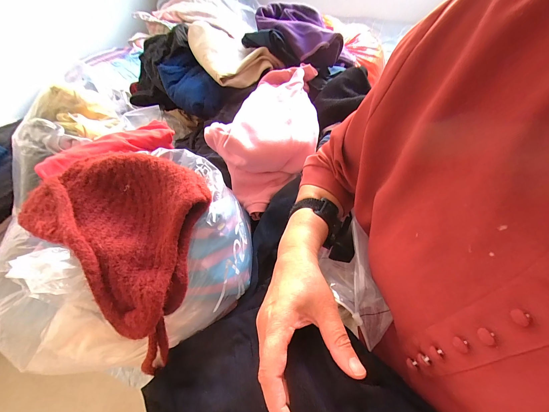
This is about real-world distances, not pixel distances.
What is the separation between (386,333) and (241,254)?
244 millimetres

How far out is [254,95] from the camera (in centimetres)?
55.9

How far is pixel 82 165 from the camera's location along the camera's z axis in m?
0.371

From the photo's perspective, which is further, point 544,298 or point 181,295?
point 181,295

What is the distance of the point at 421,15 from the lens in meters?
1.258

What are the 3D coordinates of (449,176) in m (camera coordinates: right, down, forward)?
(0.145, -0.024, 0.198)

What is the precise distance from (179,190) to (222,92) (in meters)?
0.398

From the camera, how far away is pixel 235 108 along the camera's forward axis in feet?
2.204

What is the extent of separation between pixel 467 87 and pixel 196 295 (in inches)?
17.66

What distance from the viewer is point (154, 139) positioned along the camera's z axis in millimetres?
496

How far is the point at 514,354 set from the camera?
0.533 ft

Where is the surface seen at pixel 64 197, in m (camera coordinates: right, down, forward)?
(-0.299, -0.012, 0.341)

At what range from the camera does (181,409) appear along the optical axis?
36.5 centimetres

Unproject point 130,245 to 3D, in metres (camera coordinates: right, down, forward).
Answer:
(-0.204, 0.056, 0.340)

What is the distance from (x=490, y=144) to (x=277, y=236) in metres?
0.409

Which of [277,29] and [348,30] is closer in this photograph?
[277,29]

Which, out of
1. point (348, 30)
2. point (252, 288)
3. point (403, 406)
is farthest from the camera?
point (348, 30)

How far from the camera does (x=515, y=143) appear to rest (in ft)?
0.525

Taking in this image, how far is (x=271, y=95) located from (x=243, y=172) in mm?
187

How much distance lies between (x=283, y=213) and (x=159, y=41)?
23.20 inches

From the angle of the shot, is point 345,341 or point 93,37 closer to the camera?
point 345,341

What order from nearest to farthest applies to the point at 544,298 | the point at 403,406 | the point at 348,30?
the point at 544,298, the point at 403,406, the point at 348,30

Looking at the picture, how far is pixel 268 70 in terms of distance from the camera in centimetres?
61.4
